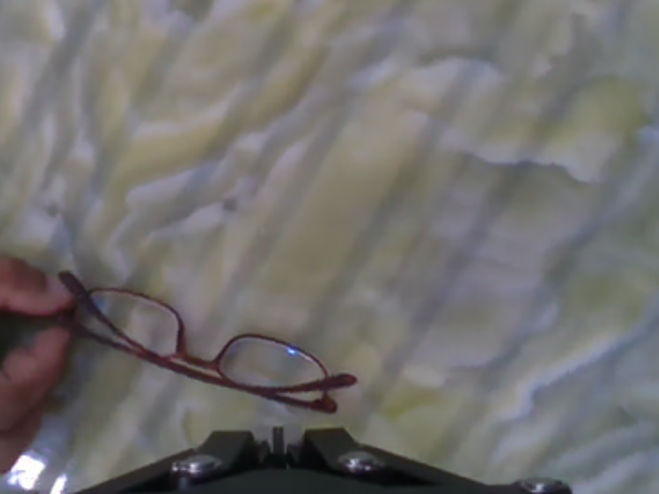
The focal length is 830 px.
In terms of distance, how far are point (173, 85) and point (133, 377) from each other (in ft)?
0.449

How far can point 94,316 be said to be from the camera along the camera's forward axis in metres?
0.384

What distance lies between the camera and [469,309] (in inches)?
15.01

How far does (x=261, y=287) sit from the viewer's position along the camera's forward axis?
15.03 inches

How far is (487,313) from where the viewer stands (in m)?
0.381

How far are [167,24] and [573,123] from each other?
186 mm

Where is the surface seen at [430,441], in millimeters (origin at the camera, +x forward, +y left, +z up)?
(389, -46, -89)

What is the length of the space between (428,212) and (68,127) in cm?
16.8

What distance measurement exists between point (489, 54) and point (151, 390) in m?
0.218

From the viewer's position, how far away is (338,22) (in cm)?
36.6

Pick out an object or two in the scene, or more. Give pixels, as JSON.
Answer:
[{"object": "glasses", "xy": [276, 364]}]

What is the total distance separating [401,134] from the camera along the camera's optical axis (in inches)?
14.65

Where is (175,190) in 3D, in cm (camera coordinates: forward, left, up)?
(37.6, 7.1, 2.6)

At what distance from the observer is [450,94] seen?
0.370 meters

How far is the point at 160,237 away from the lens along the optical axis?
0.379 metres
